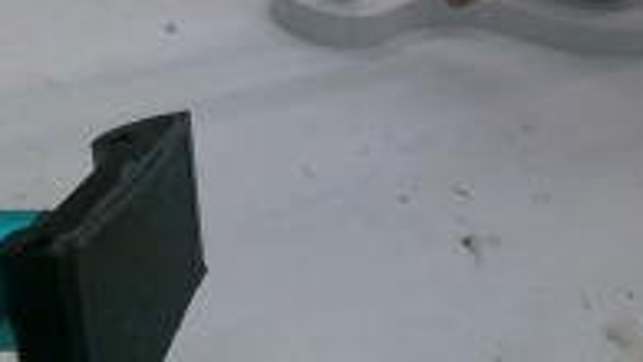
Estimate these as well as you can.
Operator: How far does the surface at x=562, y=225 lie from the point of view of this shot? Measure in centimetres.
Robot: 24 cm
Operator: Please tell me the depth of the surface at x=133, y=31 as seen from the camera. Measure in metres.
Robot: 0.30 m
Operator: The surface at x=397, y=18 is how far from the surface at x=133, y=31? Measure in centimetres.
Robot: 11 cm
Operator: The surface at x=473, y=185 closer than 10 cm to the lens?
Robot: no
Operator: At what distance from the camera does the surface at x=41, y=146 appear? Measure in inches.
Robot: 9 in
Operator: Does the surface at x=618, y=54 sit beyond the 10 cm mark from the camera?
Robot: yes
